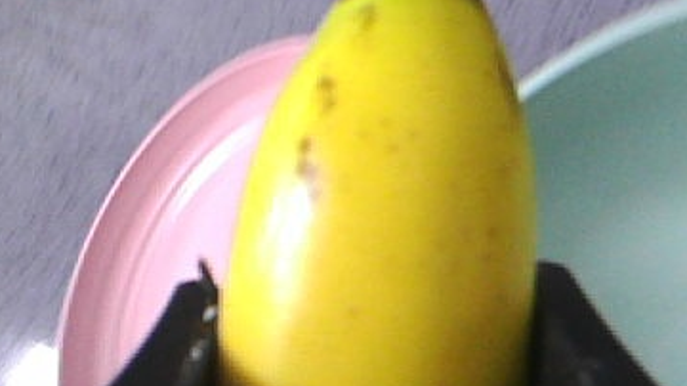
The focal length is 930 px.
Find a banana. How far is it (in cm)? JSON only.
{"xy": [380, 287], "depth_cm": 8.7}
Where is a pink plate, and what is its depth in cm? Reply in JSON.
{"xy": [166, 214], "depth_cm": 42.9}
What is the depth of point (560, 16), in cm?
34.6
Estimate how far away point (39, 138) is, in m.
0.549
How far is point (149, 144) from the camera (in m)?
0.426
